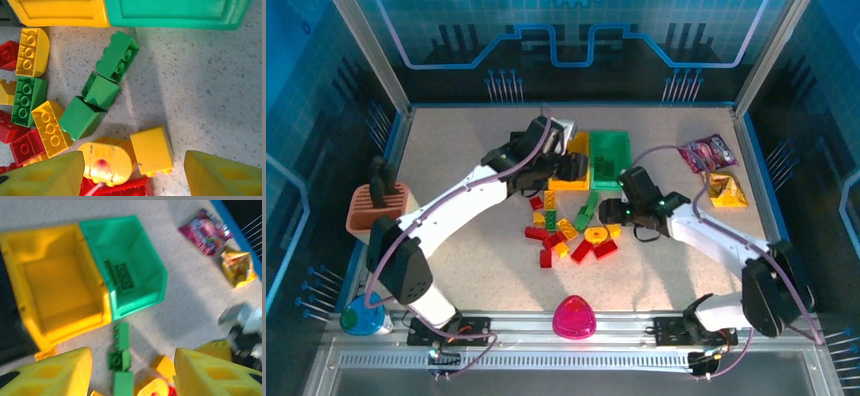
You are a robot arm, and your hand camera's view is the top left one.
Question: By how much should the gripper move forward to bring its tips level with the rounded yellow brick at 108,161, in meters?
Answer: Along where the gripper points, the separation between its tips and the rounded yellow brick at 108,161 is 0.05 m.

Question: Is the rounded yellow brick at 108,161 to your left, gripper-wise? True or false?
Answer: True.

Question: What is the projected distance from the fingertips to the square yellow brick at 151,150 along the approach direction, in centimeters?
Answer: Along the gripper's pointing direction, the square yellow brick at 151,150 lies ahead of the fingertips by 4 cm.

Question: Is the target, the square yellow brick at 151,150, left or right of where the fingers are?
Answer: Compared with the jaws, the square yellow brick at 151,150 is off to the right.

